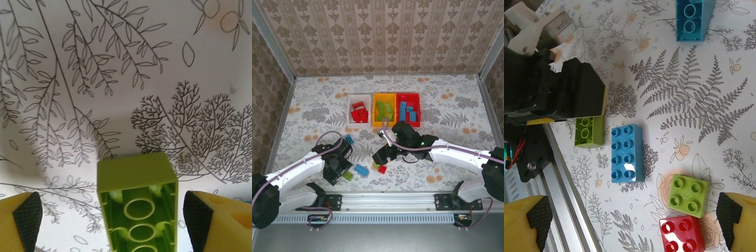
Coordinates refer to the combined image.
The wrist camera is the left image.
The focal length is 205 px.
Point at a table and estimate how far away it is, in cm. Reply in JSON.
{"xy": [96, 78], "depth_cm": 8.1}
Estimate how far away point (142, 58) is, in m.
0.08
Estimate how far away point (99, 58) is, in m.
0.08
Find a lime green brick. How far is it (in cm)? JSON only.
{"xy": [138, 194], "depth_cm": 8.3}
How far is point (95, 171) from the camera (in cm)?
10.3
